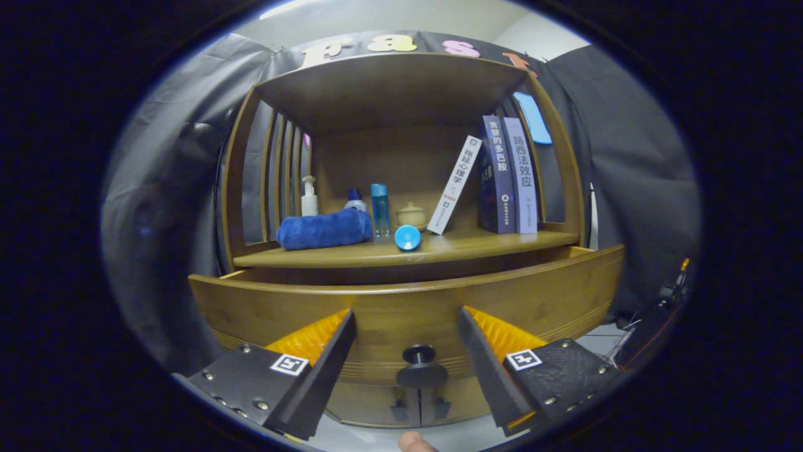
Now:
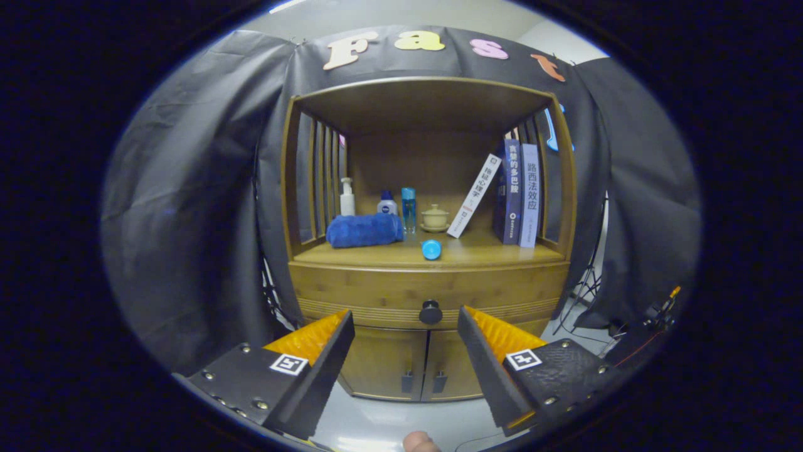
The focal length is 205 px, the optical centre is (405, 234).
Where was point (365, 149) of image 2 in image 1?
[331, 149]
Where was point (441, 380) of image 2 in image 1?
[442, 406]
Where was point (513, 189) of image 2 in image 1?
[501, 167]
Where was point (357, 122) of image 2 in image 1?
[323, 115]
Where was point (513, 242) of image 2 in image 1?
[510, 230]
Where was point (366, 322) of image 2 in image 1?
hidden
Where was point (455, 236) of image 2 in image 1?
[437, 232]
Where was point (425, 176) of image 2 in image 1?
[397, 174]
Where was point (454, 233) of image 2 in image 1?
[436, 229]
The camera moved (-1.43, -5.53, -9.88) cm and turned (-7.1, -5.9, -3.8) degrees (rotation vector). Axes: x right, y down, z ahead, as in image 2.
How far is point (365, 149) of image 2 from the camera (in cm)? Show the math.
Same point in image 1: (331, 149)
Lens distortion: too large to triangulate
Estimated depth ~ 62.3 cm
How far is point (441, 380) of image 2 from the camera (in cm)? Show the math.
Same point in image 1: (442, 406)
Lens distortion: too large to triangulate
Estimated depth ~ 37.3 cm
